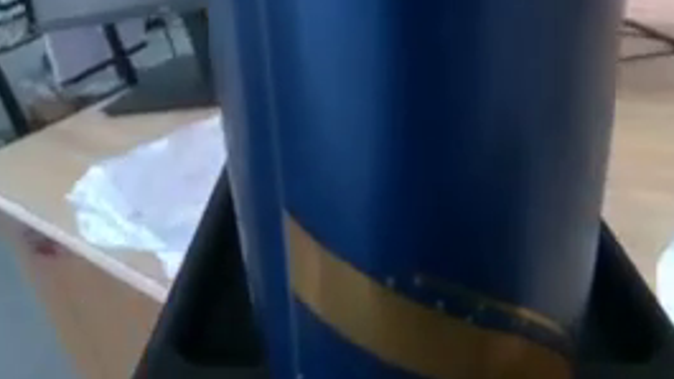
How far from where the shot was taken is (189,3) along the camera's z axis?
39.81 inches

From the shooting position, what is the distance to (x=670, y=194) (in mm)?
511

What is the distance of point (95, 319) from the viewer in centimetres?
122.1

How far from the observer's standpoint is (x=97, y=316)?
48.18 inches
